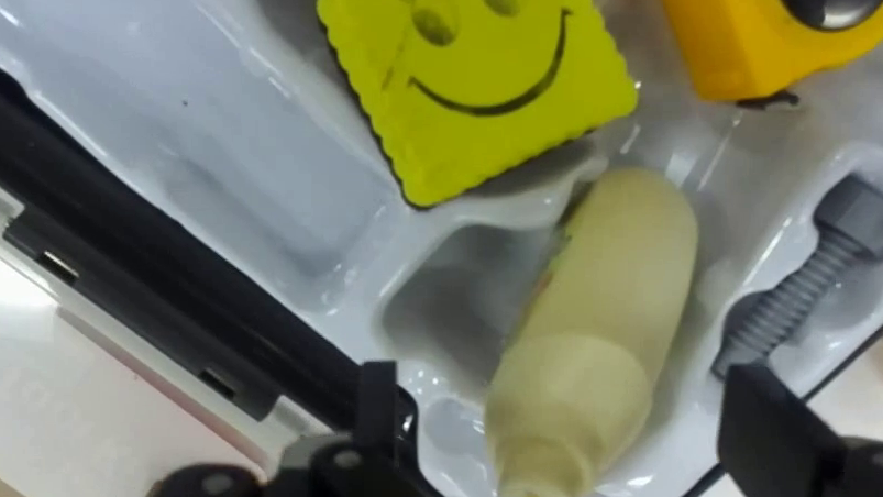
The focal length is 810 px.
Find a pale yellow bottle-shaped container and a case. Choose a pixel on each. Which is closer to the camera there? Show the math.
Pale yellow bottle-shaped container: pixel (589, 344), depth ≈ 15.7 cm
Case: pixel (111, 66), depth ≈ 17.9 cm
Depths: 15.7 < 17.9
Closer: pale yellow bottle-shaped container
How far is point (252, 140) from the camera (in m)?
0.185
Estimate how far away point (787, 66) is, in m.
0.175
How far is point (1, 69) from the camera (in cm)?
17.6
